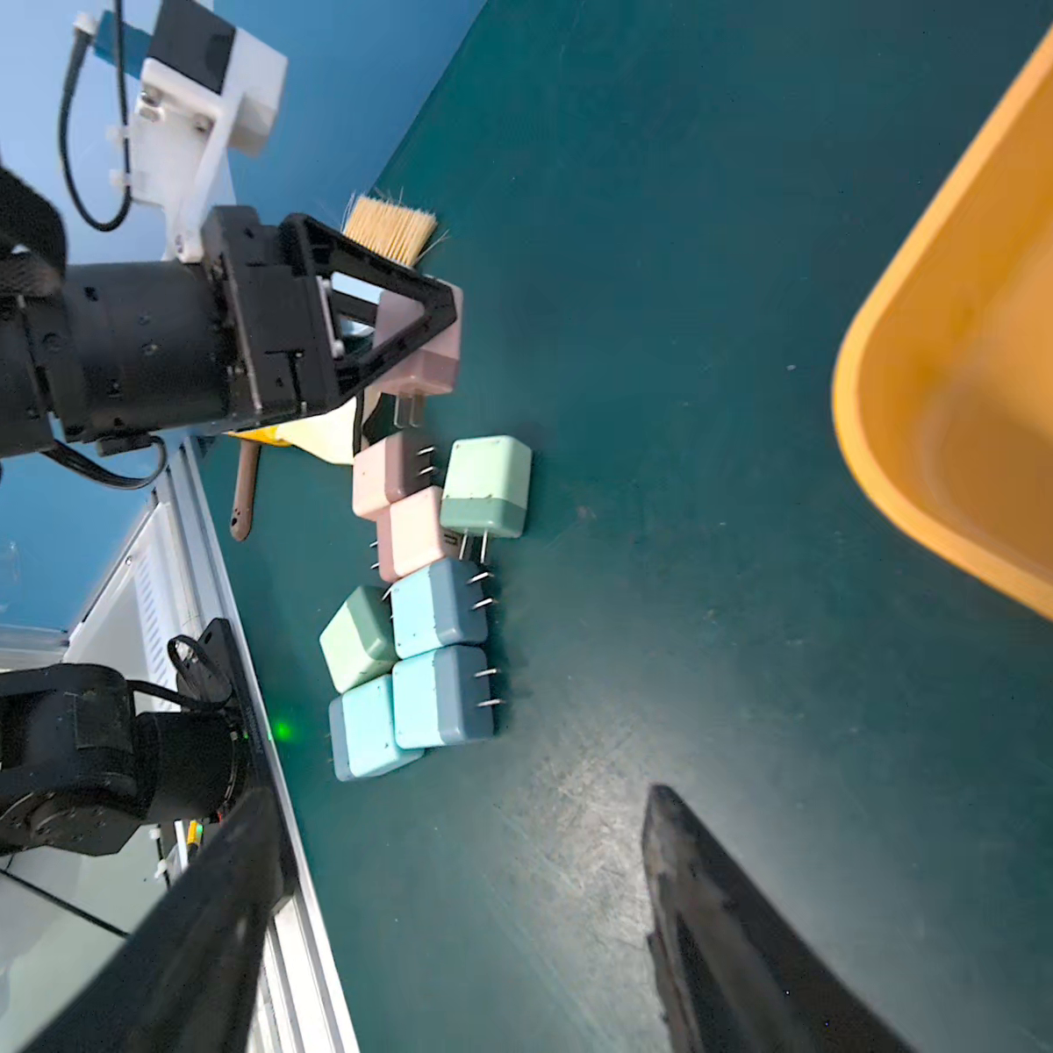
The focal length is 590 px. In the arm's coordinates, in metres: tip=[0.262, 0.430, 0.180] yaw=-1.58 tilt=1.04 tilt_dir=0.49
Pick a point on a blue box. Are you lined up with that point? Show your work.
Blue box: pixel (437, 619)
Going straight down, the gripper lands at: (752, 804)
Offset right in the image ≈ -0.128 m
Offset up in the image ≈ 0.075 m
Image right, in the arm's axes = (cos(yaw), sin(yaw)) = (cos(-1.58), sin(-1.58)) = (-0.009, -1.000)
Image up, in the arm's axes = (-sin(yaw), cos(yaw)) = (1.000, -0.009)
Move = offset right × image right + offset up × image up = -0.128 × (-0.009, -1.000) + 0.075 × (1.000, -0.009) = (0.076, 0.127) m
Goal = tip + move = (0.262, 0.430) + (0.076, 0.127) = (0.338, 0.557) m
Distance to move = √(0.076² + 0.127²) = 0.148 m
Lined up (within 0.02 m)? 0.148 ≥ 0.02, so no
